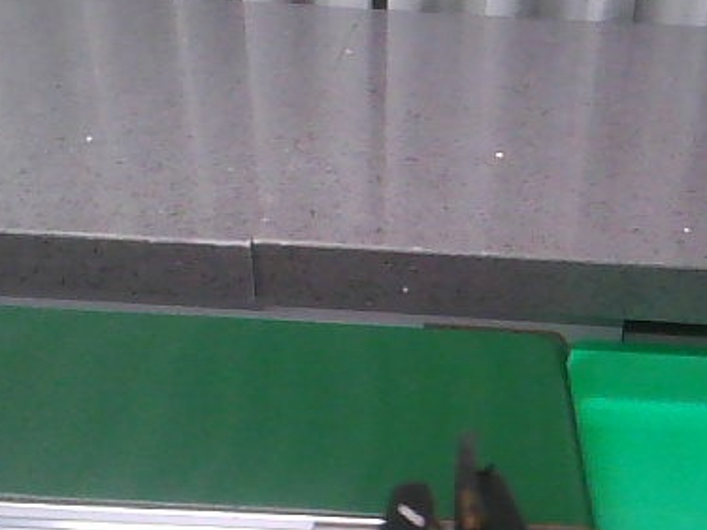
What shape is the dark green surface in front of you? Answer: It is a long, flat rectangle.
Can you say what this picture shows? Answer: It shows a flat dark green surface like a conveyor belt beside a speckled grey counter, with a bright green tray-like object at the right and dark gripper tips at the bottom.
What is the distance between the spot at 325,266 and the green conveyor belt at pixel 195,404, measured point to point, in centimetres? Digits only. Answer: 13.4
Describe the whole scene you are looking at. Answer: A glossy, speckled grey counter with a visible seam fills the upper part of the view, with a pale ridged surface behind it. Below it lies a flat dark green surface with a metallic strip along its near edge, and a brighter green tray-like object sits to the right. The dark, blurry tips of your gripper reach in from the bottom.
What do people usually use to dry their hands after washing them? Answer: A towel
